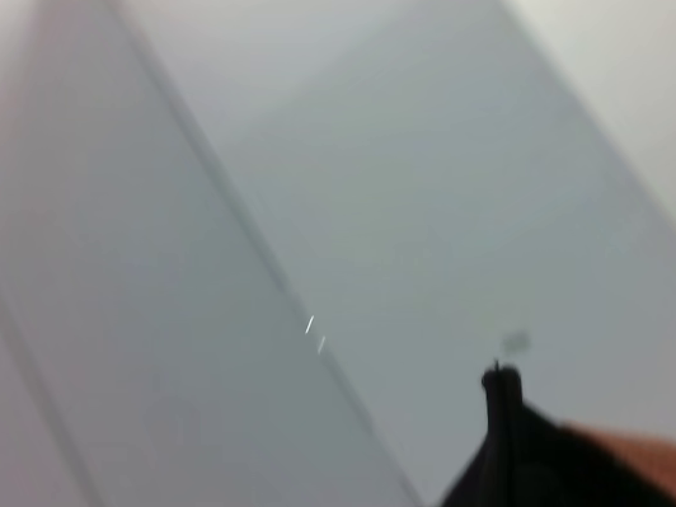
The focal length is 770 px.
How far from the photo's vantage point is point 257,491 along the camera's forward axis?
0.712 m

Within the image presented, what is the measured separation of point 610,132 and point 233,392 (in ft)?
1.501

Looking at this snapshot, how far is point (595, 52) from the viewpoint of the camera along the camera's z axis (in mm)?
791

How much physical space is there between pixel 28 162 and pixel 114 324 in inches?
7.29

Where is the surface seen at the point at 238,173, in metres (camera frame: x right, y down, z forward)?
(-0.119, -0.096, 0.923)

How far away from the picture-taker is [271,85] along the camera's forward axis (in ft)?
2.986

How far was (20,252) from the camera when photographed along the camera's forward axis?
67.6cm

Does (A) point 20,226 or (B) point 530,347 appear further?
(B) point 530,347

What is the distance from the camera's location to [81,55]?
0.901 metres

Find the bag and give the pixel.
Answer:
(536,478)

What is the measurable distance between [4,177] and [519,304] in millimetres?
522

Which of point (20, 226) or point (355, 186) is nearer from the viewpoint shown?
point (20, 226)

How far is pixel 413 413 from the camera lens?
0.851 meters

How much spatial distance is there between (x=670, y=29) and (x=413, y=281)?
1.172 ft

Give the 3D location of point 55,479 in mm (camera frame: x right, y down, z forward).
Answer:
(-213, 171, 589)

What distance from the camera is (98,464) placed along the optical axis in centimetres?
61.6

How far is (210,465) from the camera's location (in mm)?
689
